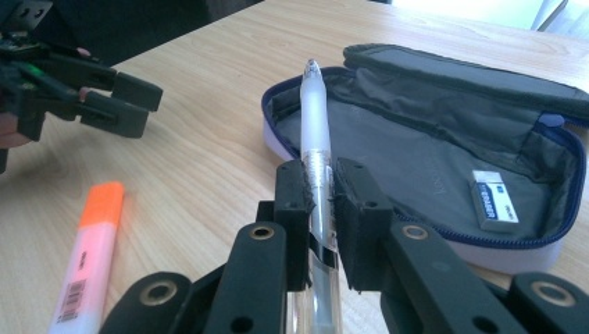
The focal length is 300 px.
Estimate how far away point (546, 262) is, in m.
0.16
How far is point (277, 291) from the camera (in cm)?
5.3
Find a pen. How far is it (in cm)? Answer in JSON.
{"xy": [321, 311], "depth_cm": 7.3}
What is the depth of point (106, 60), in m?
1.02
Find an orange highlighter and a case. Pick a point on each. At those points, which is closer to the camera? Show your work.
Orange highlighter: at (82, 295), depth ≈ 17.4 cm
Case: at (438, 117), depth ≈ 25.6 cm
Compare the depths: 17.4 < 25.6
Answer: orange highlighter
